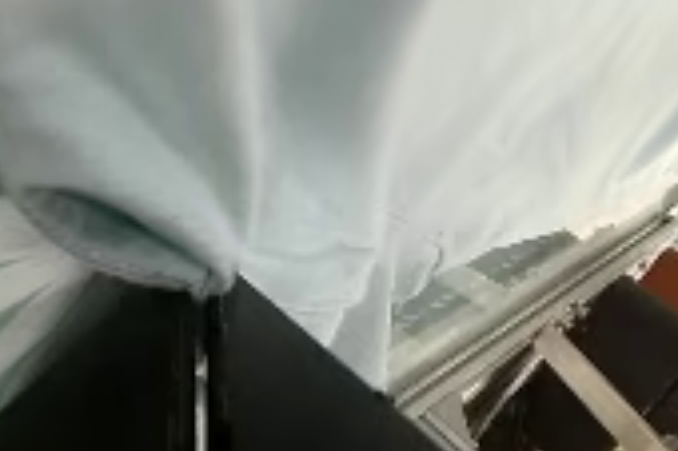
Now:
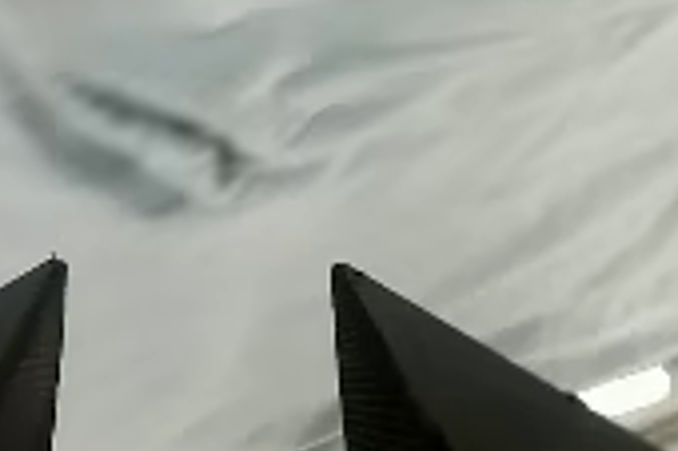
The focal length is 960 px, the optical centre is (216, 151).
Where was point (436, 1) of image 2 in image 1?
out of view
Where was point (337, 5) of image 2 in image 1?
out of view
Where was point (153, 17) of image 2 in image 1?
out of view
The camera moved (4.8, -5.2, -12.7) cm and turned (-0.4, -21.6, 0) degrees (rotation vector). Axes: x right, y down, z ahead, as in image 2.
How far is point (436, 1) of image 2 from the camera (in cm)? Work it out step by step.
Same point in image 1: out of view, so can't triangulate
Depth: about 25.7 cm
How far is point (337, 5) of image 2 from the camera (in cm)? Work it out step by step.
Same point in image 1: out of view, so can't triangulate
Depth: about 24.1 cm
